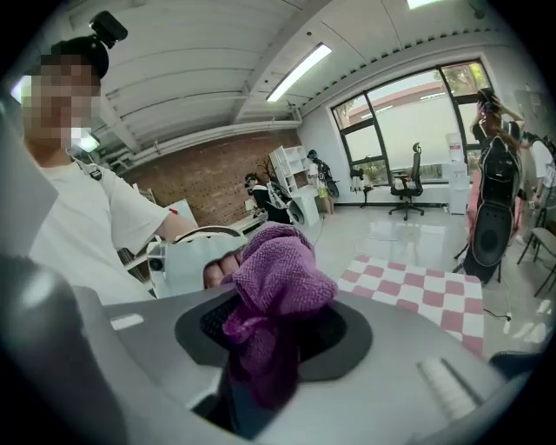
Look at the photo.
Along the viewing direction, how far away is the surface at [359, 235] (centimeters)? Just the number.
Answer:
208.4
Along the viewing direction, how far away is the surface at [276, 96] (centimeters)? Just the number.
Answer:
167.7
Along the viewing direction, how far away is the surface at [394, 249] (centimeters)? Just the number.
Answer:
145.5
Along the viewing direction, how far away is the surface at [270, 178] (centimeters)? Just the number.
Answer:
296.0
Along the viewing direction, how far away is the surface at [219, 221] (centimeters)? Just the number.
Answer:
266.9
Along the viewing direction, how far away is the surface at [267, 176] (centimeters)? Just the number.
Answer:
316.2
